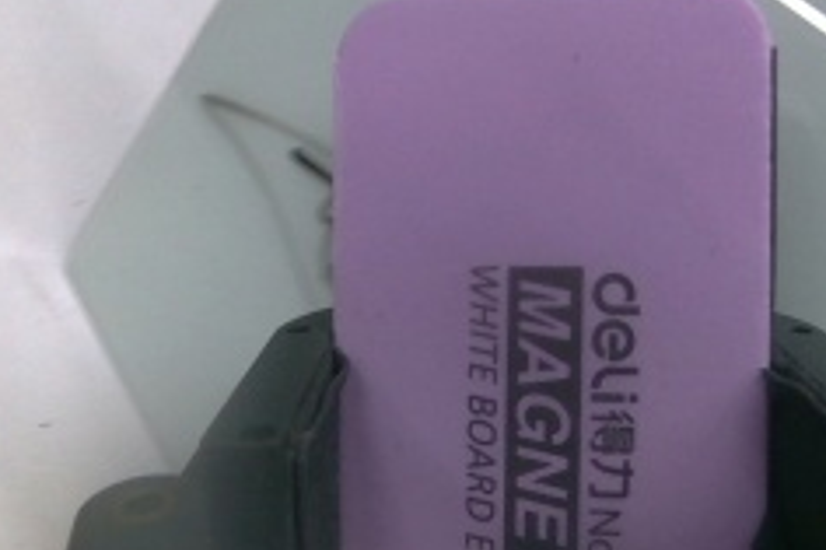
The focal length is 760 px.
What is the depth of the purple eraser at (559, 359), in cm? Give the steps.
Actual size ~ 4.2 cm
Edges: (346, 358), (763, 360)
Apparent size = sqrt((763 - 346)**2 + (360 - 358)**2) = 417 px
Depth = focal length * actual size / apparent size = 760 * 4.2 / 417 = 7.7 cm
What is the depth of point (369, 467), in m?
0.079
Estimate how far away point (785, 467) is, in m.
0.074
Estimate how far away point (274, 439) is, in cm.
6.5
